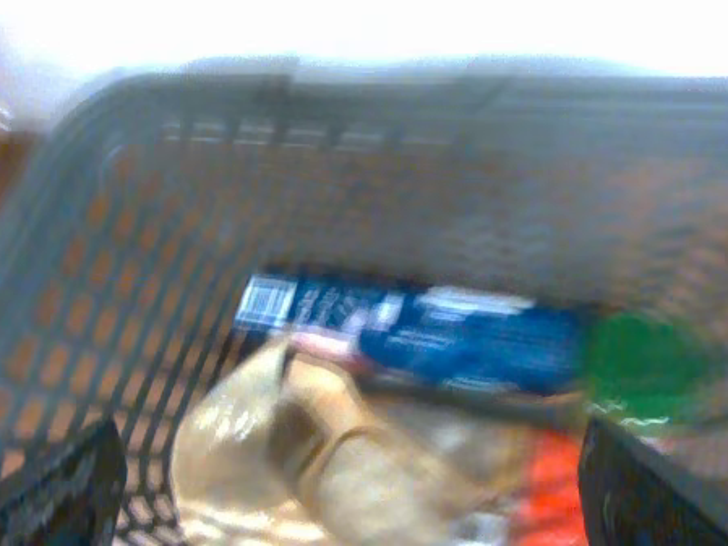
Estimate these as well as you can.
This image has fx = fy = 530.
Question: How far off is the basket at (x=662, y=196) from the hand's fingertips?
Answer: About 21.4 cm from the basket at (x=662, y=196).

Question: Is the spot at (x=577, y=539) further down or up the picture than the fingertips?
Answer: The spot at (x=577, y=539) is further down in the picture.

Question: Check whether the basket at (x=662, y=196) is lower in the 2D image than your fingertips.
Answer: No.

